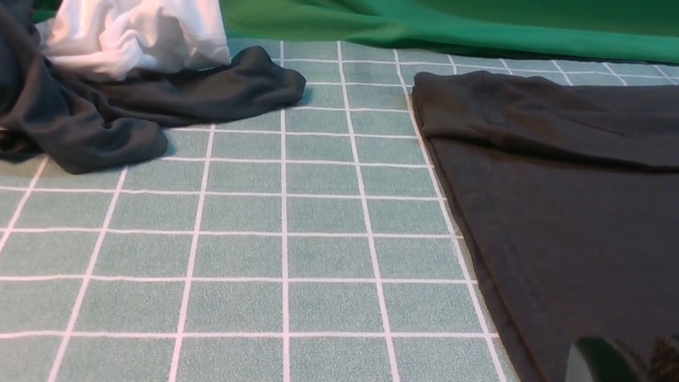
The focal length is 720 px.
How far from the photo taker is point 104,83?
475mm

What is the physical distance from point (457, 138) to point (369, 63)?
137 millimetres

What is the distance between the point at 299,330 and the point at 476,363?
0.083 meters

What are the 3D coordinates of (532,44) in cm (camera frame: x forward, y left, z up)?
(62.8, -16.9, 12.8)

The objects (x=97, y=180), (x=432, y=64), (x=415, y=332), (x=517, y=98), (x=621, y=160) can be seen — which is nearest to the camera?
(x=415, y=332)

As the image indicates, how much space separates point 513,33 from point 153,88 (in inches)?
12.50

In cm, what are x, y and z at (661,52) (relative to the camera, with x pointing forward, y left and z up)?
(64.0, -28.8, 12.4)

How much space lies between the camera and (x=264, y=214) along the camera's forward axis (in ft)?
1.348

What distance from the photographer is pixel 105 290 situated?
0.348 m

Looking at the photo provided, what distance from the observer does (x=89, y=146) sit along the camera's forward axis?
0.427 meters

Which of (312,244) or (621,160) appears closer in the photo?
(312,244)

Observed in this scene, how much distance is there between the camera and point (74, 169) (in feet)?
1.412

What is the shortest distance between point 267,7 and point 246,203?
25.4 centimetres

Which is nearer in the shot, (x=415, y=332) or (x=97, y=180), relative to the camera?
(x=415, y=332)

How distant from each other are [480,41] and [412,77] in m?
0.082

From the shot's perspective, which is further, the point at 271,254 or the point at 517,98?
the point at 517,98

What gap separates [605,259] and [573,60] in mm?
296

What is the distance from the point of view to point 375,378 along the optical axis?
0.312m

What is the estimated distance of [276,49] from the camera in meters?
0.609

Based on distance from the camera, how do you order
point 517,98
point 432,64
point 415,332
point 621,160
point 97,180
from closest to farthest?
point 415,332 → point 97,180 → point 621,160 → point 517,98 → point 432,64

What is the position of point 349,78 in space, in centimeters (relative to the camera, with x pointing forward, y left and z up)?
(57.6, -0.8, 9.0)

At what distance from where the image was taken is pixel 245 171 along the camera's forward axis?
447 mm

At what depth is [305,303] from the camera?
1.146 feet
